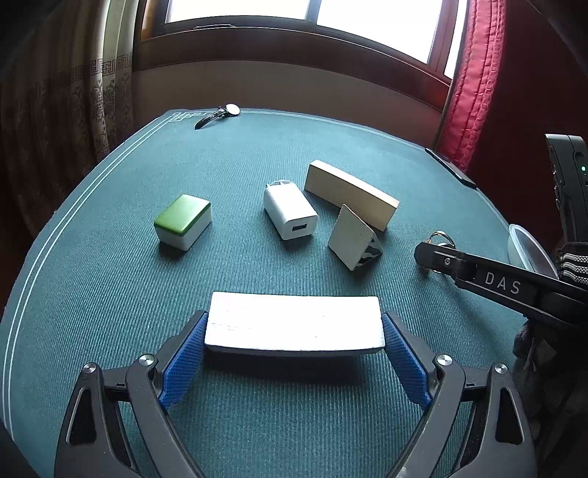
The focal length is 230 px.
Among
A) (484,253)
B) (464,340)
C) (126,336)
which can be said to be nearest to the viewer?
(126,336)

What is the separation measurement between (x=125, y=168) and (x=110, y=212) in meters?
0.093

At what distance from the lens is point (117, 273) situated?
0.124 metres

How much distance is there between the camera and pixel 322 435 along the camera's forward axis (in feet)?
0.279

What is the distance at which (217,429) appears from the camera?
3.12 inches

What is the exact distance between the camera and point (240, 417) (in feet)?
0.284

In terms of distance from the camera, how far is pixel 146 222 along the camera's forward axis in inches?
6.29

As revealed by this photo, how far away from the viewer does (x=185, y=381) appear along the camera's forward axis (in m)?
0.075

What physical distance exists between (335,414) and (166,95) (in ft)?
2.623

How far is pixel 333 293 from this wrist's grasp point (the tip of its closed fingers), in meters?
0.030

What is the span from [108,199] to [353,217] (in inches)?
9.25

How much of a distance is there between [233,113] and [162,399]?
45.1cm

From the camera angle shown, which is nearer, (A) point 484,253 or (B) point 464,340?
(B) point 464,340

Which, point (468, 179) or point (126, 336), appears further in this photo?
point (468, 179)

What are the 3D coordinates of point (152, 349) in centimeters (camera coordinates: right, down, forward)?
(-7.9, 5.5, 9.9)

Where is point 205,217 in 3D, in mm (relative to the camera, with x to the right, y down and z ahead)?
(-66, -23, 159)

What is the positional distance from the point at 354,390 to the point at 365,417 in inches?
0.69

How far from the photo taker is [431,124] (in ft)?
1.954

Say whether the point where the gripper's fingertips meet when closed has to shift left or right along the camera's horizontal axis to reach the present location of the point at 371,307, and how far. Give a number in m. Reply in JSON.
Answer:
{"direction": "right", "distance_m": 0.041}

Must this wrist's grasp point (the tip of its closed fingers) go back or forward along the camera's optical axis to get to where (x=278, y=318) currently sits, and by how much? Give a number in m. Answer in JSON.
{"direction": "back", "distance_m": 0.025}

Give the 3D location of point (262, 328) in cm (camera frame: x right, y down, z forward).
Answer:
(-1.5, 3.7, 10.2)

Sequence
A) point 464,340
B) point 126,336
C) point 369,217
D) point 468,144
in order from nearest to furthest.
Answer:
point 126,336 → point 464,340 → point 369,217 → point 468,144

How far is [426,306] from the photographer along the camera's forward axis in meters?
0.150

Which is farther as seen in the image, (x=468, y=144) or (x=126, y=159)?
(x=468, y=144)

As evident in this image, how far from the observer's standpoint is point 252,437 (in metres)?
0.080

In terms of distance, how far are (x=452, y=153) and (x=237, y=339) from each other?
0.723m

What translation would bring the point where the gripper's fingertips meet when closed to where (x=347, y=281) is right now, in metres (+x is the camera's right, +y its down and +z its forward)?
(0.038, -0.013, 0.024)
